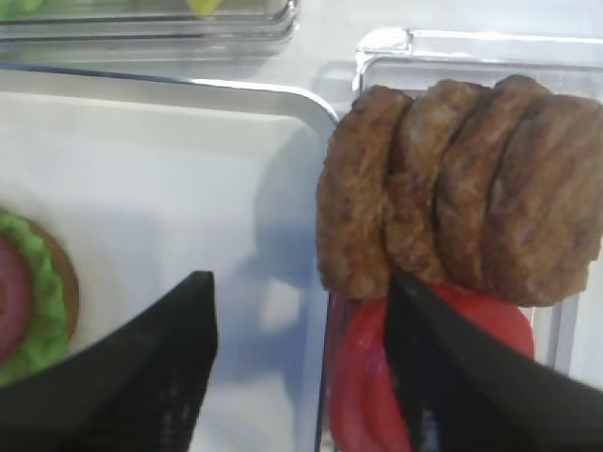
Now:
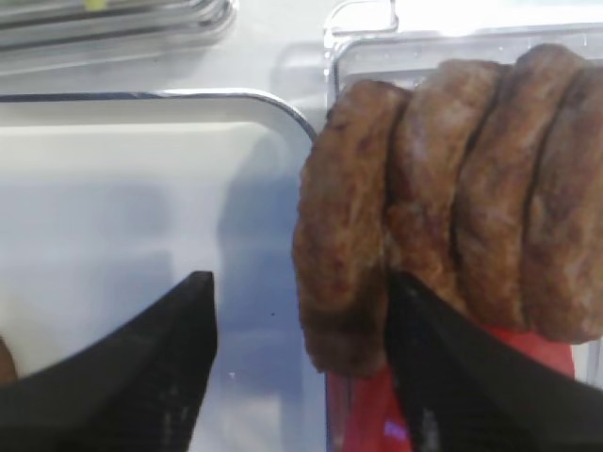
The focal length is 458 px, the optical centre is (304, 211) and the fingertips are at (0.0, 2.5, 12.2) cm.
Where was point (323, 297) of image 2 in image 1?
[334, 224]
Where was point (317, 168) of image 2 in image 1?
[341, 136]
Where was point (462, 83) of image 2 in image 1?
[450, 93]
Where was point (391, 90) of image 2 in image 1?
[400, 95]
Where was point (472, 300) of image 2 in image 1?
[444, 257]
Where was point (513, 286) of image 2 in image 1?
[475, 246]
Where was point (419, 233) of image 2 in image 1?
[408, 195]
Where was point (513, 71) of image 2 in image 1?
[491, 90]
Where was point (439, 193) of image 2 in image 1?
[426, 167]
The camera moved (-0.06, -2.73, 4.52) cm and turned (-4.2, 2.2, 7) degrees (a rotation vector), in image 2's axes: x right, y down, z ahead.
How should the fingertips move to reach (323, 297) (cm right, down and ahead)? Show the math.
Match in image 1: (334, 224)
Lens distortion: small
With the camera's turn undone = (334, 224) rotated by (4.2, -2.2, -7) degrees = (316, 188)
Parallax in y = 188 - 297 = -109 px
Pixels from centre = 188 - 211 = -23 px
Depth = (focal length × move down - pixels from centre × move ahead) / parallax = (458 × (-2.73) - (-23) × 4.52) / (-109) = (-1250.34 - (-103.96)) / (-109) = -1146.38 / (-109) = 10.5 cm
Right of the camera = (x - centre x) × depth / focal length = (323 - 304) × 10.5 / 458 = 0.4 cm
Down from the camera = (y - centre y) × depth / focal length = (297 - 211) × 10.5 / 458 = 2.0 cm
From the fingertips = (right, down, depth) - fingertips = (0.4, 2.0, 10.5) - (0.0, 2.5, 12.2) = (0.4, -0.5, -1.7) cm
Would closing now pinch that exact spot? maybe
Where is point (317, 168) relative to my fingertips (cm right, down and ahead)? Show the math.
Match in image 1: (341, 136)
Lens distortion: small
With the camera's turn undone = (341, 136) rotated by (4.2, -2.2, -7) degrees = (312, 98)
Parallax in y = 98 - 168 = -70 px
Pixels from centre = 98 - 211 = -113 px
Depth = (focal length × move down - pixels from centre × move ahead) / parallax = (458 × (-2.73) - (-113) × 4.52) / (-70) = (-1250.34 - (-510.76)) / (-70) = -739.58 / (-70) = 10.6 cm
Right of the camera = (x - centre x) × depth / focal length = (317 - 304) × 10.6 / 458 = 0.3 cm
Down from the camera = (y - centre y) × depth / focal length = (168 - 211) × 10.6 / 458 = -1.0 cm
From the fingertips = (right, down, depth) - fingertips = (0.3, -1.0, 10.6) - (0.0, 2.5, 12.2) = (0.3, -3.5, -1.6) cm
Would closing now pinch that exact spot? no
